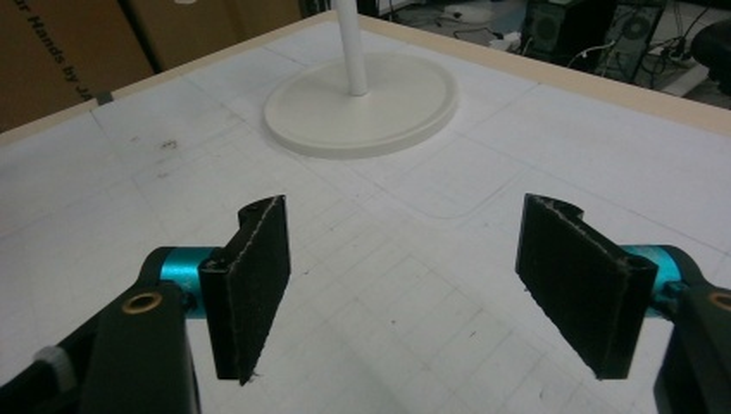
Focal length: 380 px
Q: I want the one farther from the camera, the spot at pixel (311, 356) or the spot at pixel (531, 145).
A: It would be the spot at pixel (531, 145).
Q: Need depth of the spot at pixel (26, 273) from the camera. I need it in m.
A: The camera is 0.283 m from the spot at pixel (26, 273).
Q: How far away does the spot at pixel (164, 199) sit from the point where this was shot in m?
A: It's roughly 0.329 m from the lens.
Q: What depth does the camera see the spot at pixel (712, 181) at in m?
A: The camera is 0.266 m from the spot at pixel (712, 181).
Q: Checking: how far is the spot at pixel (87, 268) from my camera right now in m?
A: Approximately 0.279 m.
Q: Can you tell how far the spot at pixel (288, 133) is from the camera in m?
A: Depth: 0.362 m.
